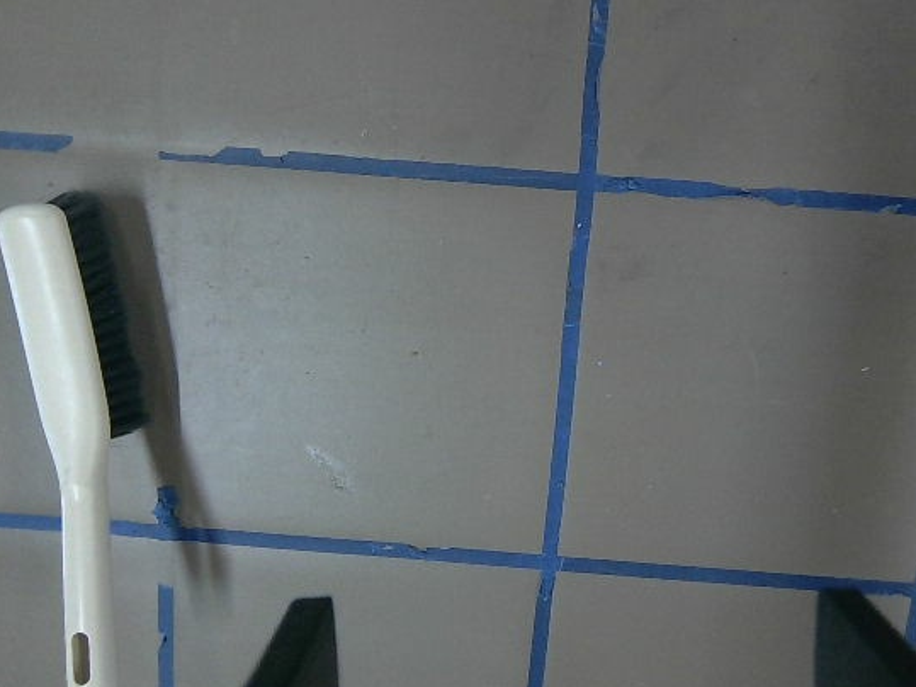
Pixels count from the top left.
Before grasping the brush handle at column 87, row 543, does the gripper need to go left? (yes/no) yes
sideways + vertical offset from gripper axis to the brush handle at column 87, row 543 24.7 centimetres to the left, 9.2 centimetres down
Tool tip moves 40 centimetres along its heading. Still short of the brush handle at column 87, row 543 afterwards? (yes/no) no
